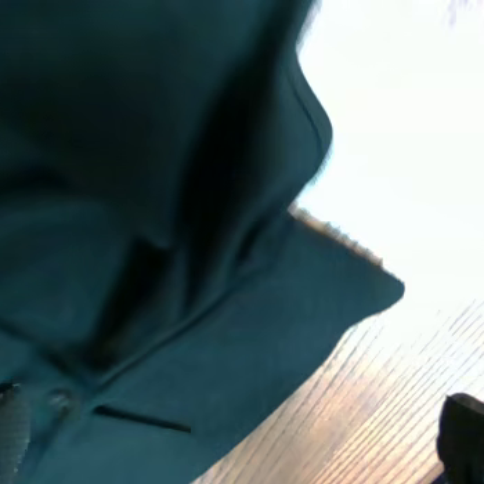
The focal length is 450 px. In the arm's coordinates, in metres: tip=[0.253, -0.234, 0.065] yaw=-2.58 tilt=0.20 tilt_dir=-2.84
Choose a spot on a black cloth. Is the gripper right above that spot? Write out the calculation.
Black cloth: at (61, 150)
Spot straight below the gripper: (195, 250)
Gap right in the picture ≈ -0.038 m
Gap up in the picture ≈ 0.037 m
Picture right, in the arm's axes = (cos(yaw), sin(yaw)) = (cos(-2.58), sin(-2.58)) = (-0.846, -0.533)
Picture up, in the arm's axes = (-sin(yaw), cos(yaw)) = (0.533, -0.846)
Move = gap right × picture right + gap up × picture up = -0.038 × (-0.846, -0.533) + 0.037 × (0.533, -0.846) = (0.052, -0.011) m
Goal = tip + move = (0.253, -0.234) + (0.052, -0.011) = (0.305, -0.245) m
Length of the move = √(0.052² + (-0.011)²) = 0.053 m
Lined up (within 0.02 m)? 0.053 ≥ 0.02, so no
